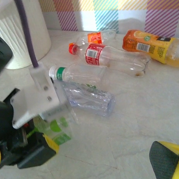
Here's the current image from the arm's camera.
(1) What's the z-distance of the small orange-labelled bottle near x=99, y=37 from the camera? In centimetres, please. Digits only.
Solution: 46.0
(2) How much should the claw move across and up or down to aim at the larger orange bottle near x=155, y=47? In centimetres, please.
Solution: right: 20.2, up: 1.0
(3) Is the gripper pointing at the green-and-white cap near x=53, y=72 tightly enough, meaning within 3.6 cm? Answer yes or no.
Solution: No.
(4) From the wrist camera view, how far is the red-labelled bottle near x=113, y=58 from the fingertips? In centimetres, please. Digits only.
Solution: 34.6
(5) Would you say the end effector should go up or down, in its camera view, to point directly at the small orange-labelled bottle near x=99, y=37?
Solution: up
